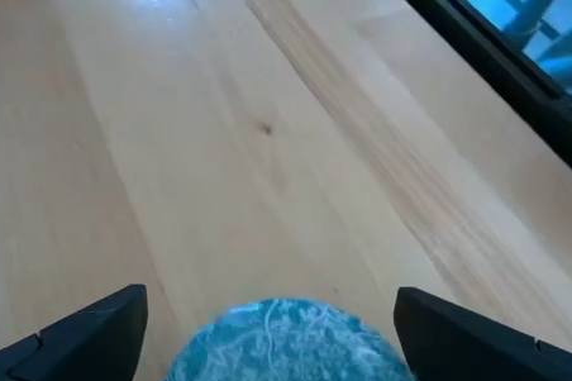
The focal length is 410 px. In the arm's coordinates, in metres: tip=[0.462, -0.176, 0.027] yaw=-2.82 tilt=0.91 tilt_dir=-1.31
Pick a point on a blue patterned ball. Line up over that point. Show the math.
Blue patterned ball: at (287, 379)
Spot straight below the gripper: (269, 303)
Error right in the image ≈ 0.003 m
Error up in the image ≈ -0.021 m
Image right, in the arm's axes = (cos(yaw), sin(yaw)) = (cos(-2.82), sin(-2.82)) = (-0.949, -0.316)
Image up, in the arm's axes = (-sin(yaw), cos(yaw)) = (0.316, -0.949)
Move = error right × image right + error up × image up = 0.003 × (-0.949, -0.316) + (-0.021) × (0.316, -0.949) = (-0.009, 0.019) m
Goal = tip + move = (0.462, -0.176) + (-0.009, 0.019) = (0.453, -0.157) m
Length of the move = √((-0.009)² + 0.019²) = 0.021 m
Lined up already (within 0.02 m)? 0.021 ≥ 0.02, so no
